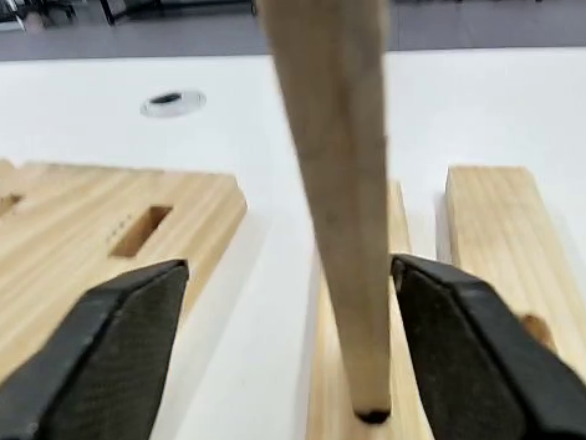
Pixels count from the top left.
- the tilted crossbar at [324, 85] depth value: 5.0 cm
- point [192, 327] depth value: 17.0 cm
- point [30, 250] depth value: 19.3 cm
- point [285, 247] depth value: 19.6 cm
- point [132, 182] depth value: 22.5 cm
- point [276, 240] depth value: 20.1 cm
